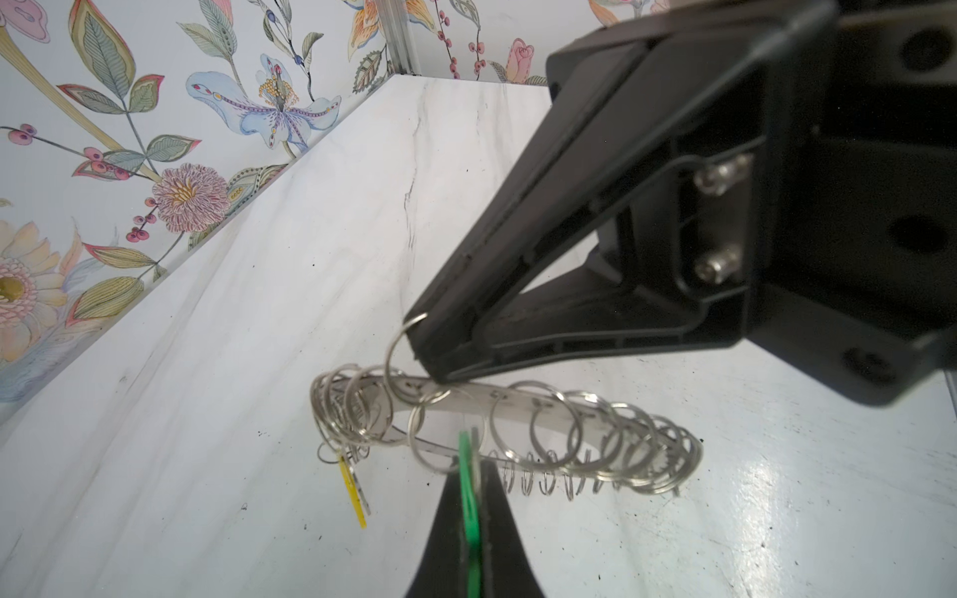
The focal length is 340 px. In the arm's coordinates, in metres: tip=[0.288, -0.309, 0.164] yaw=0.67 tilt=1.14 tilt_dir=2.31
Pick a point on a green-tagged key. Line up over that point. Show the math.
Green-tagged key: at (469, 481)
Spot straight below the gripper: (505, 534)
Error right in the image ≈ 0.002 m
Error up in the image ≈ -0.001 m
Image right, in the arm's axes = (cos(yaw), sin(yaw)) = (cos(0.67), sin(0.67)) = (0.784, 0.621)
Image up, in the arm's axes = (-sin(yaw), cos(yaw)) = (-0.621, 0.784)
Move = error right · image right + error up · image up = 0.002 · (0.784, 0.621) + (-0.001) · (-0.621, 0.784) = (0.002, 0.000) m
New position = tip + move = (0.288, -0.309) + (0.002, 0.000) = (0.290, -0.309) m
Length of the move = √(0.002² + 0.000²) = 0.002 m
Already lined up (within 0.02 m)? 0.002 < 0.02, so yes
